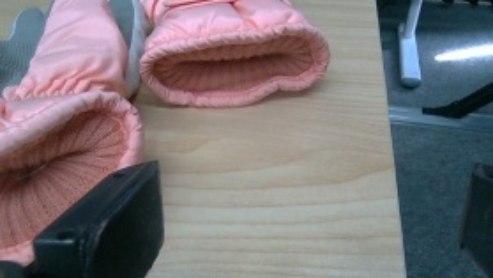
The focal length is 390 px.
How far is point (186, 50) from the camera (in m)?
0.19
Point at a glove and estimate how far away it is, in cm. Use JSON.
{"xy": [235, 48], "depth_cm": 19.8}
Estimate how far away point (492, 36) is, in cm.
164.3
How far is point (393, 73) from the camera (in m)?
1.41
